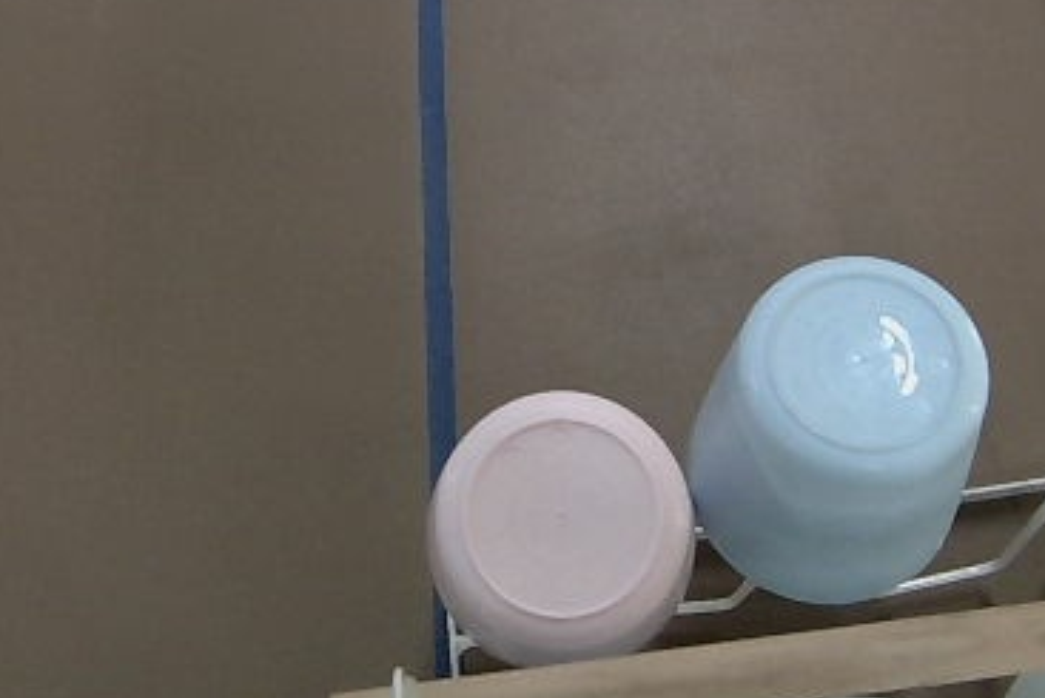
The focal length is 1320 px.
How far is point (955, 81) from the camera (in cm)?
50.8
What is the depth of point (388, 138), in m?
0.512
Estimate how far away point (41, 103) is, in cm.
52.7
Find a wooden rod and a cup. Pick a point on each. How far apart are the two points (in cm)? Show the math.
Wooden rod: at (992, 642), depth ~ 26.2 cm
Cup: at (841, 420), depth ~ 29.7 cm
Offset in the image plane ~ 4.6 cm
Depth offset = 29.7 - 26.2 = 3.5 cm
Total distance = sqrt(offset in the image plane**2 + depth offset**2) = sqrt(4.6**2 + 3.5**2) = 5.8 cm
